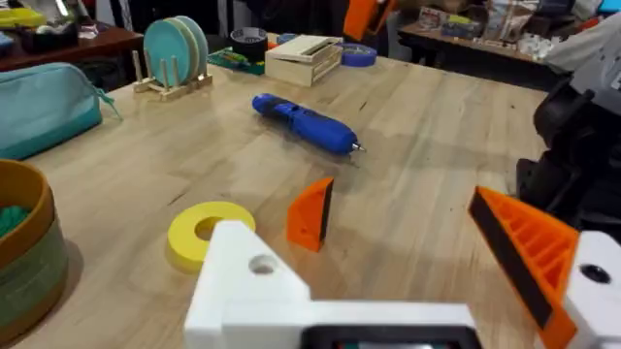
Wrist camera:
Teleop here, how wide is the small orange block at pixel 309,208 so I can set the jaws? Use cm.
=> Around 4.2 cm.
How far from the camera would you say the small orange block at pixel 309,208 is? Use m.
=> Around 0.359 m.
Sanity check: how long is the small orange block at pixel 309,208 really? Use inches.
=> Around 2.7 in.
